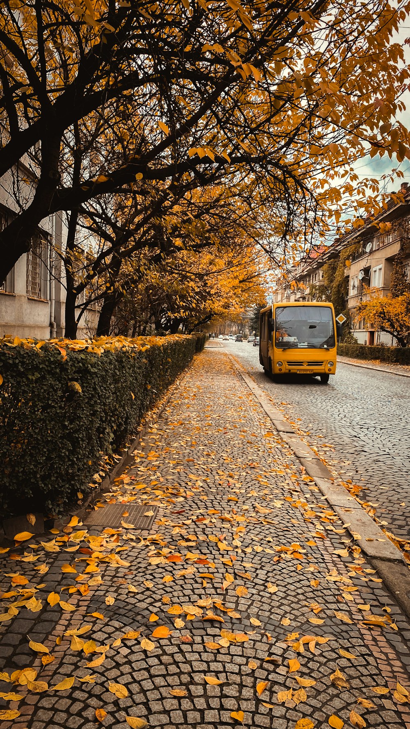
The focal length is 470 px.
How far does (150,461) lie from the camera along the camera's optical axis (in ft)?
19.7

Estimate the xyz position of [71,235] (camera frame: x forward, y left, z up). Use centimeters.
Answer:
(883, 252, 243)

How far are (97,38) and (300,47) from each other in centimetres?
276

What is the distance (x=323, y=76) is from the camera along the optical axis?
3.88 m

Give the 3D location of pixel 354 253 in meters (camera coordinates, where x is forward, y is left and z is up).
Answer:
(43.56, -13.95, 10.33)

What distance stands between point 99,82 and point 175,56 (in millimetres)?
2583

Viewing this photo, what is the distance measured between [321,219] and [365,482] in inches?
128

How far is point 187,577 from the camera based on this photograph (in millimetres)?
3166

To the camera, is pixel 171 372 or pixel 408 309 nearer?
pixel 171 372

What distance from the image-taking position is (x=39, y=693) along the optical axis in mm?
2100

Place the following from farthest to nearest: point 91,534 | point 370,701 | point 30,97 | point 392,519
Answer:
point 30,97 → point 392,519 → point 91,534 → point 370,701

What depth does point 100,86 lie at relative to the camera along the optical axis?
619cm

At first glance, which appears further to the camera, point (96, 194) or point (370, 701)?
point (96, 194)

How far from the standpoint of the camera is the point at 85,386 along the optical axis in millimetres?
4039

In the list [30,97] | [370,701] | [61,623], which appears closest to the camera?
[370,701]

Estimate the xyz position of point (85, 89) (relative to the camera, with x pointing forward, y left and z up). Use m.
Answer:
(5.05, 1.29, 2.97)

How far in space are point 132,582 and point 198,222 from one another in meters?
5.87

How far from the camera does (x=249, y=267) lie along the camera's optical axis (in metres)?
19.8

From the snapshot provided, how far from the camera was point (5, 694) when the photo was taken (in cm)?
206

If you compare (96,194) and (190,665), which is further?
(96,194)

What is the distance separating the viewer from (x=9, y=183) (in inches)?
353

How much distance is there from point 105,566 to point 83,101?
4.12 meters

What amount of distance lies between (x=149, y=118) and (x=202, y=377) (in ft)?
35.4
